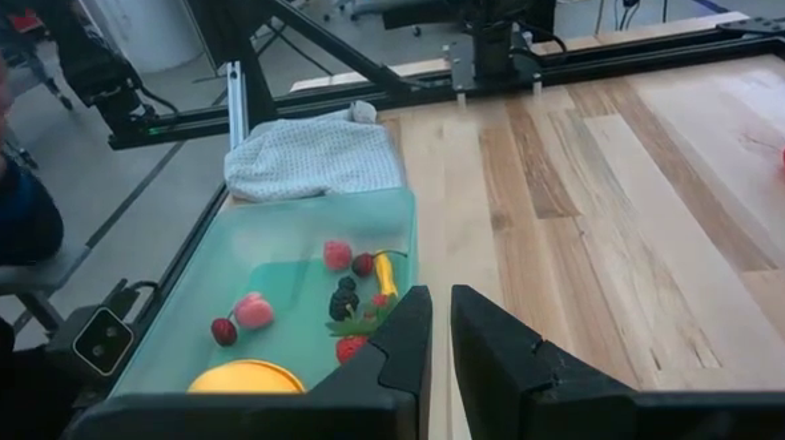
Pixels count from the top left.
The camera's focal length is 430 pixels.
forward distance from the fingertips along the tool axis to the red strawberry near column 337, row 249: 0.272 metres
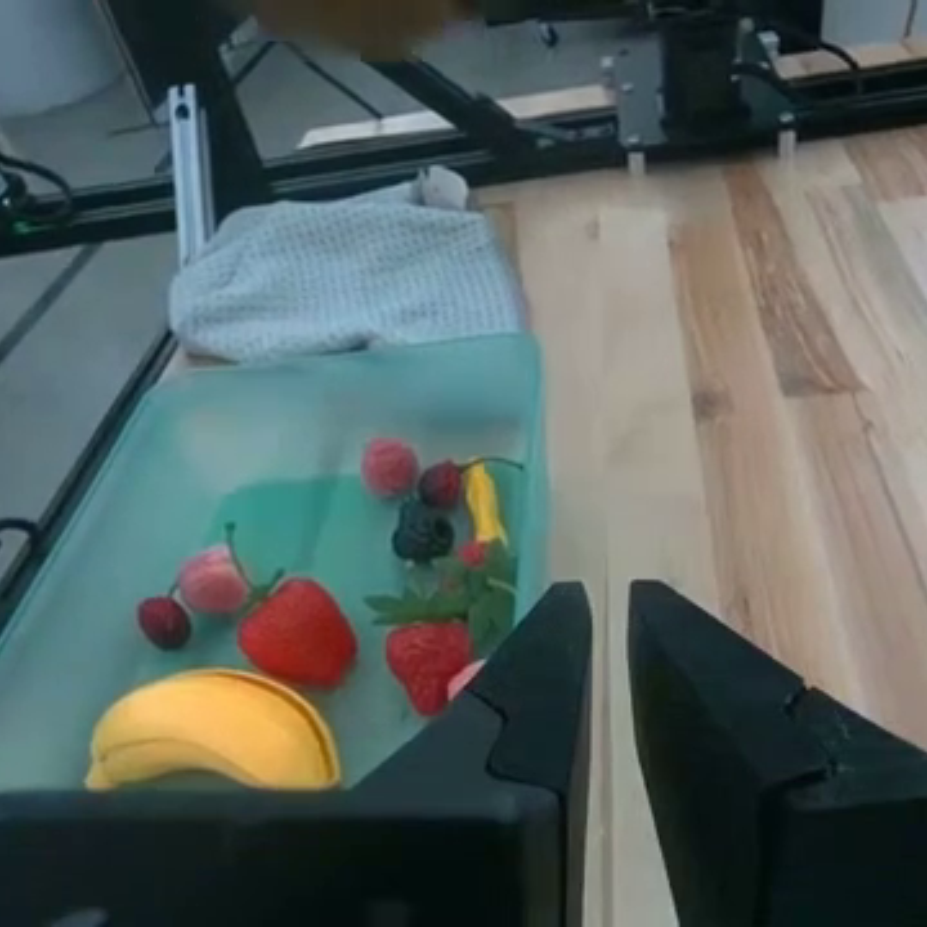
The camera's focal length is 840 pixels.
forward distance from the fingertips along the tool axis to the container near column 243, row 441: 0.298 metres
